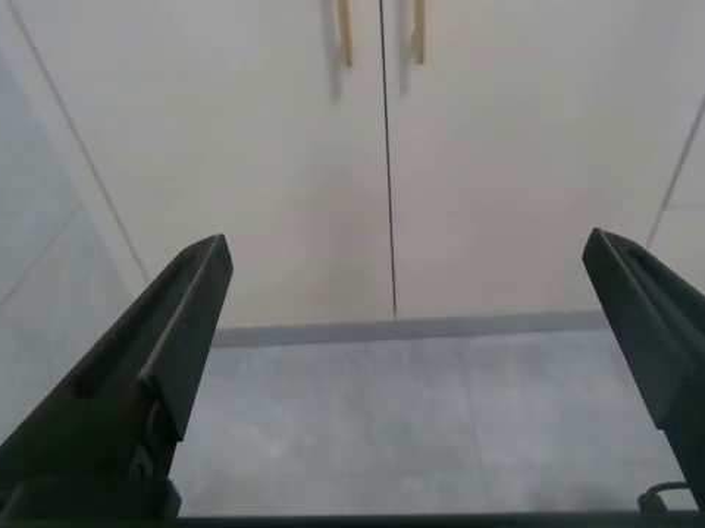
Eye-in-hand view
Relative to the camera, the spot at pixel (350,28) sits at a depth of 53.4 centimeters.
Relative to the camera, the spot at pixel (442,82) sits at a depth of 57.1 centimeters.
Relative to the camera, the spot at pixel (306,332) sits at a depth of 97.3 centimeters.
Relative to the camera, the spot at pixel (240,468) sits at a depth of 77.6 centimeters.
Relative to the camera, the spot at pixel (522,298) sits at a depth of 82.2 centimeters.
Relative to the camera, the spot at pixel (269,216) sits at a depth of 70.7 centimeters.
